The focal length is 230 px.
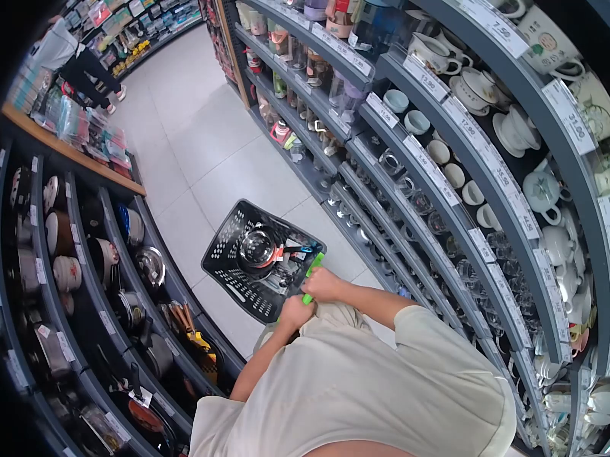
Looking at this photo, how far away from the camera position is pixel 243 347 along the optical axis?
1.403 metres

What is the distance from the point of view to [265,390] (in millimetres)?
281

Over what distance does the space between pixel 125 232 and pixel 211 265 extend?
27.18 inches

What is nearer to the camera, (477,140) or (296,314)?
(477,140)

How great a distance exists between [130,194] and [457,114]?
1.864 m

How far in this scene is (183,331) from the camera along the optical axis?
1184 millimetres

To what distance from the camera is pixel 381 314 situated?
416mm

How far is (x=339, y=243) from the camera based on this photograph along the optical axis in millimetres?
1548

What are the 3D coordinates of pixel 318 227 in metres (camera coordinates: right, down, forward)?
(0.090, -0.007, 1.554)

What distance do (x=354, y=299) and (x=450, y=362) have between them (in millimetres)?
322

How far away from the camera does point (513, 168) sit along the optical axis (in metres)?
0.318

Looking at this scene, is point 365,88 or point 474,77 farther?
point 365,88

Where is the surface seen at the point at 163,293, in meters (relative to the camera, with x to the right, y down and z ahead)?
(-0.947, 0.416, 1.294)

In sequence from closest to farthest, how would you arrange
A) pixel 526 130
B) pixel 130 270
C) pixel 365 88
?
pixel 526 130 < pixel 365 88 < pixel 130 270

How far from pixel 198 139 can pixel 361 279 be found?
5.286 ft

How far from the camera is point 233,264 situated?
51.53 inches

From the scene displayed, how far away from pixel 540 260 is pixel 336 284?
1.575ft

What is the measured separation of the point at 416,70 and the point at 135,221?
1.685 metres

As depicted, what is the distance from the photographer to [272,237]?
49.80 inches

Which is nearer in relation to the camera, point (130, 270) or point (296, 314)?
point (296, 314)

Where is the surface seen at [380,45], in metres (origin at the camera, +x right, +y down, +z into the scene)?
(0.168, -0.467, 0.432)

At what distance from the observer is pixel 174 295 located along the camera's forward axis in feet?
4.260

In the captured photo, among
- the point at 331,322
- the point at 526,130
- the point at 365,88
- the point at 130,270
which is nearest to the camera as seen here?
the point at 526,130
